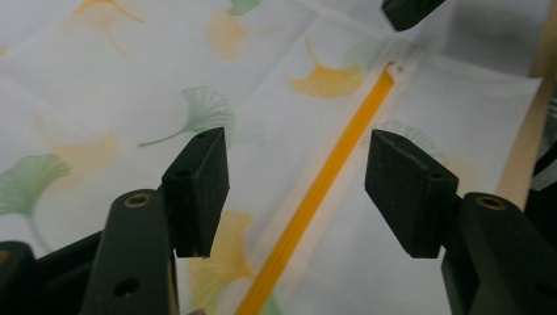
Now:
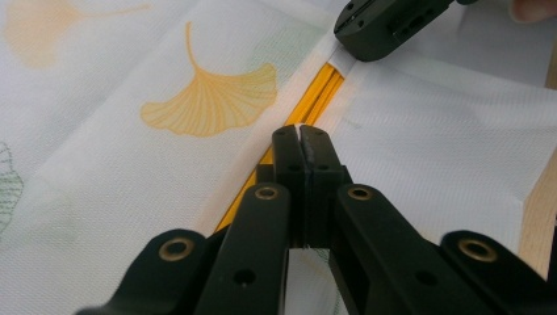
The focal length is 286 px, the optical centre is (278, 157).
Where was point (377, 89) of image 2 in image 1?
[420, 78]
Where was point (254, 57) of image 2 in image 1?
[346, 57]
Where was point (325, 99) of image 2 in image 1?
[389, 82]
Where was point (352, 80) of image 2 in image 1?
[405, 73]
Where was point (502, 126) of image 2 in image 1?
[496, 100]
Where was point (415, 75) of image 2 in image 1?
[443, 71]
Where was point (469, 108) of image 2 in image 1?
[476, 90]
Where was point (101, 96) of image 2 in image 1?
[266, 74]
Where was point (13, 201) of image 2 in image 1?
[233, 123]
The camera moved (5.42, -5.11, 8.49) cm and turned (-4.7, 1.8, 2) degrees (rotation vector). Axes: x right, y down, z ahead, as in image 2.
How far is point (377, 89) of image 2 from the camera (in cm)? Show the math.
Match in image 1: (420, 78)
Lens distortion: small
With the camera's turn undone = (420, 78) rotated by (4.7, -1.8, -2) degrees = (409, 49)
Parallax in y = 49 - 89 = -40 px
Pixels from centre = 49 - 157 = -108 px
Depth = (focal length · move down - pixels from centre · move ahead) / parallax = (286 · (-5.11) - (-108) · 8.49) / (-40) = (-1461.46 - (-916.92)) / (-40) = -544.54 / (-40) = 13.6 cm
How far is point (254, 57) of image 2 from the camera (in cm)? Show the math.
Match in image 1: (346, 57)
Lens distortion: small
With the camera's turn undone = (346, 57) rotated by (4.7, -1.8, -2) degrees = (335, 28)
Parallax in x = 335 - 254 = 81 px
Pixels from centre = 335 - 278 = 57 px
Depth = (focal length · move right - pixels from centre · move ahead) / parallax = (286 · 5.42 - 57 · 8.49) / 81 = (1550.12 - 483.93) / 81 = 1066.19 / 81 = 13.2 cm
